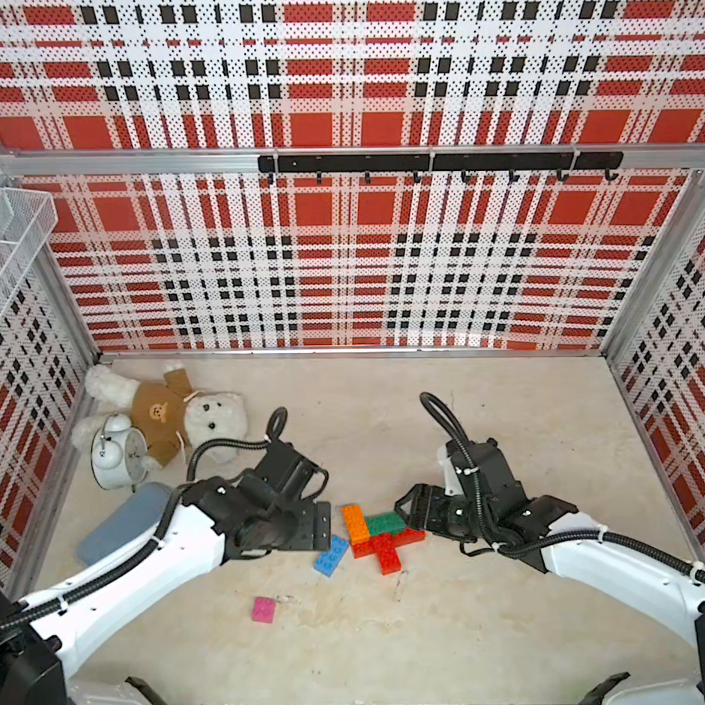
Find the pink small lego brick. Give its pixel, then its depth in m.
(263, 607), 0.862 m
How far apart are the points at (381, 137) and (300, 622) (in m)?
0.797
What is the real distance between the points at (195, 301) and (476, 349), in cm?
65.0
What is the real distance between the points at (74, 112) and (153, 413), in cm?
51.0
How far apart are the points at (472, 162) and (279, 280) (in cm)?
44.0
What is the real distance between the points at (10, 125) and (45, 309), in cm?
34.3
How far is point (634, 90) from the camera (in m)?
0.849
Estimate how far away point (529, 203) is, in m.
1.005
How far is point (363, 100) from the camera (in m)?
0.854
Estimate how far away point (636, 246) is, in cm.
106.8
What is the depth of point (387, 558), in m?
0.893
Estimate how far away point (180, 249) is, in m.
1.071
